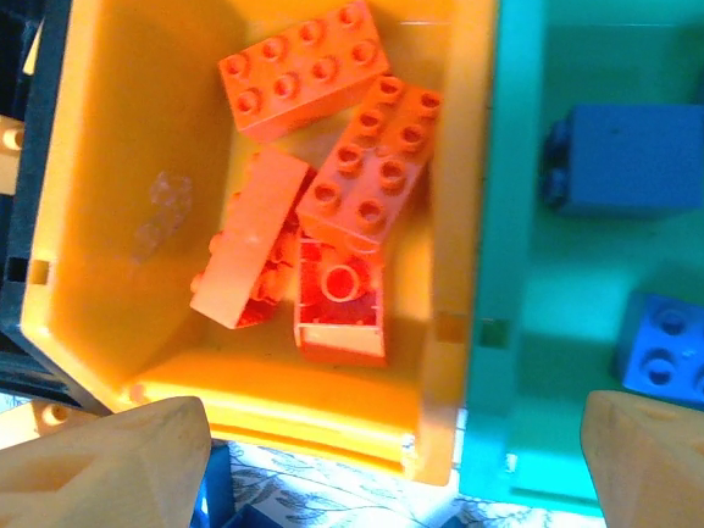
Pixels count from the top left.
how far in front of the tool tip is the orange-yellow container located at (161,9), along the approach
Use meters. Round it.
0.11m from the fingertips.
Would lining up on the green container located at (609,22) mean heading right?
Yes
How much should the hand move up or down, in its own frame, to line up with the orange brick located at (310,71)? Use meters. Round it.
The up/down offset of the orange brick located at (310,71) from the tool axis, in gripper coordinates, is 0.05m up.
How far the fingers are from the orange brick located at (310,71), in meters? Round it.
Around 0.13m to the orange brick located at (310,71).
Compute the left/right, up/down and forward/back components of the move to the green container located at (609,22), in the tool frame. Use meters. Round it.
Move the gripper 0.08m to the right, 0.07m up and 0.12m forward.
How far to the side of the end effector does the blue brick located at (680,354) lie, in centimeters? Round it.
9cm to the right, more or less.
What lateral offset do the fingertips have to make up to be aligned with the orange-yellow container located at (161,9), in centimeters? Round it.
Around 8cm to the left.
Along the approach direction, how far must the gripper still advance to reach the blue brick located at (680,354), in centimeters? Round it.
Something like 5cm.
